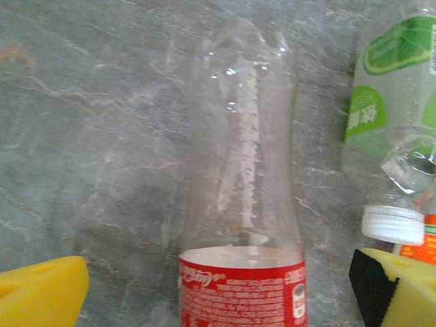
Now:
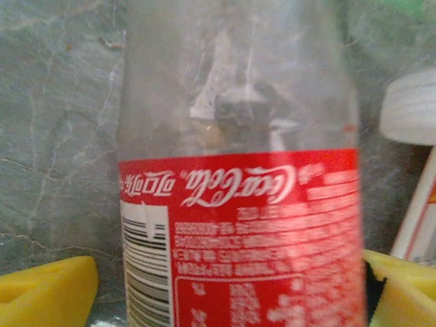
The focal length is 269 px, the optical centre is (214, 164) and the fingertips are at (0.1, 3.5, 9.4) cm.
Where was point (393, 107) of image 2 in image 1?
[369, 222]
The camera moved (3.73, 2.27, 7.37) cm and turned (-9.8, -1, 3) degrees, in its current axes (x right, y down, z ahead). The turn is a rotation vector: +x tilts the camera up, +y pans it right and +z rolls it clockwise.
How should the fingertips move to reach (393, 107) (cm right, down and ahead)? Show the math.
Same point in image 1: (369, 222)
Lens distortion: small
Corrected for the turn = (369, 222) rotated by (9.8, 1, -3) degrees = (374, 167)
Disparity in y = 167 − 107 = 60 px
Pixels from centre = 167 − 164 = 3 px
Depth = (focal length × move down − pixels from centre × move ahead) / disparity = (269 × 2.27 − 3 × 7.37) / 60 = (610.63 − 22.11) / 60 = 588.52 / 60 = 9.8 cm
Right of the camera = (x − centre x) × depth / focal length = (393 − 214) × 9.8 / 269 = 6.5 cm
Down from the camera = (y − centre y) × depth / focal length = (107 − 164) × 9.8 / 269 = -2.1 cm
From the fingertips = (right, down, depth) − fingertips = (6.5, -2.1, 9.8) − (0.1, 3.5, 9.4) = (6.4, -5.6, 0.4) cm
Between the fingers? no
